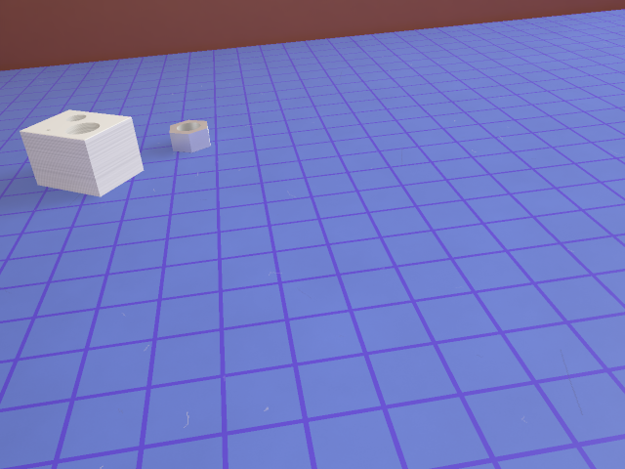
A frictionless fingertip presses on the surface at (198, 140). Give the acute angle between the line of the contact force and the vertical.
90°
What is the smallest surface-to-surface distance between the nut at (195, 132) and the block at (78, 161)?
5 centimeters
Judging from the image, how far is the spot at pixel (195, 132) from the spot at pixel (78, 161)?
12 centimeters
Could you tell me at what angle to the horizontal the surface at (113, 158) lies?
90°
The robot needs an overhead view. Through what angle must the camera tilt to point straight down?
59°
